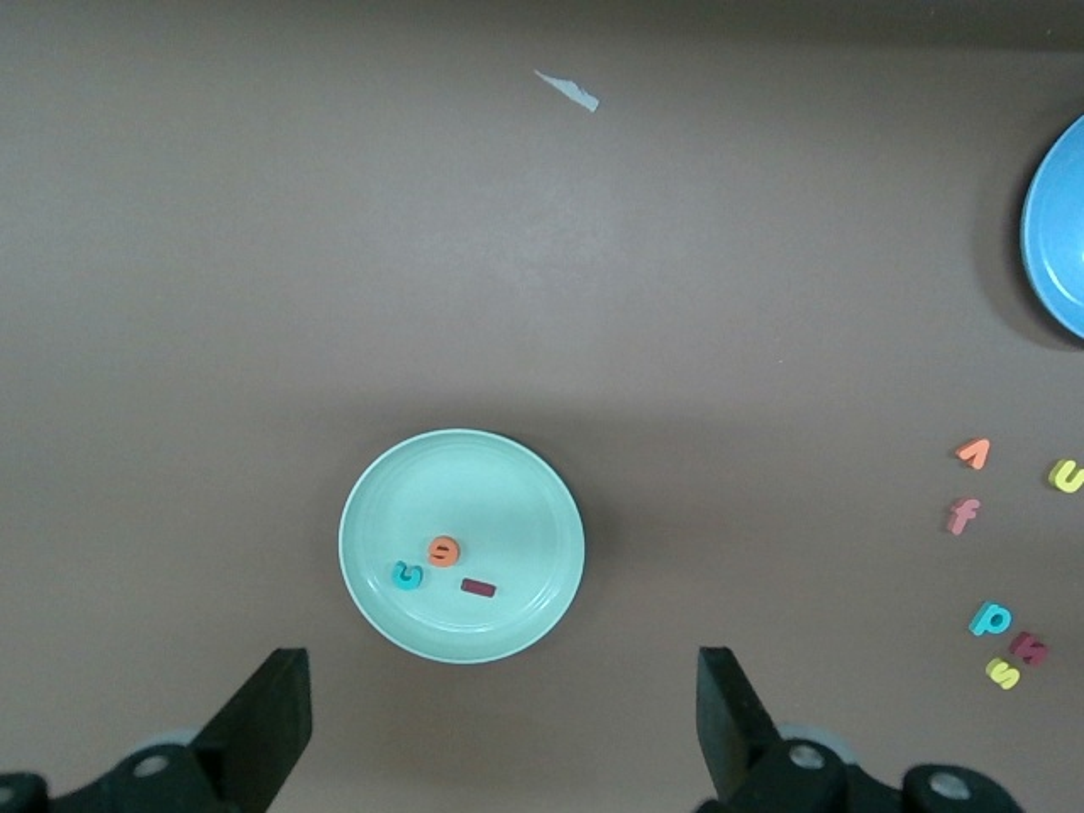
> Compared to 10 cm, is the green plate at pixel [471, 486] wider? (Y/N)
Y.
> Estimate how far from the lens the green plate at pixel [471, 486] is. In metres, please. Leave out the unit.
0.540
